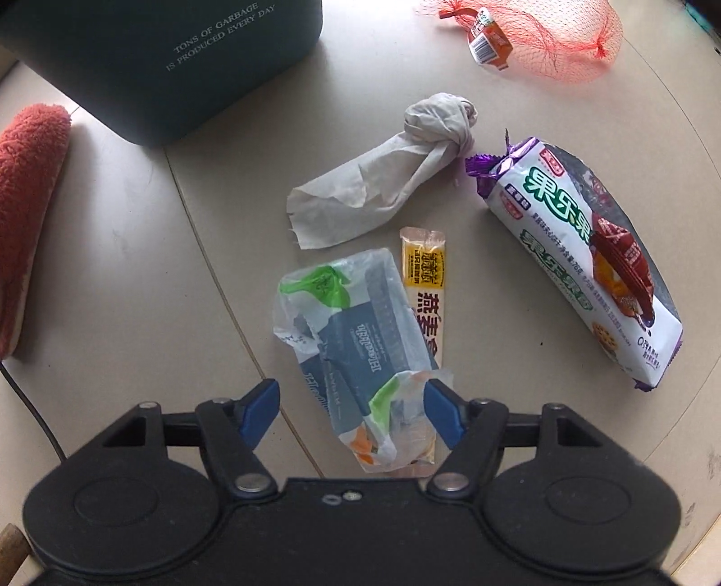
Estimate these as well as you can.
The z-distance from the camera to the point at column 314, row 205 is 19.9 centimetres.
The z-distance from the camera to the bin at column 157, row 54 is 12.5 centimetres.
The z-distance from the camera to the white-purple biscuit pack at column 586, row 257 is 15.6 centimetres.
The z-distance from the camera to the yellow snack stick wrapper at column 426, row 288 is 19.7 centimetres.
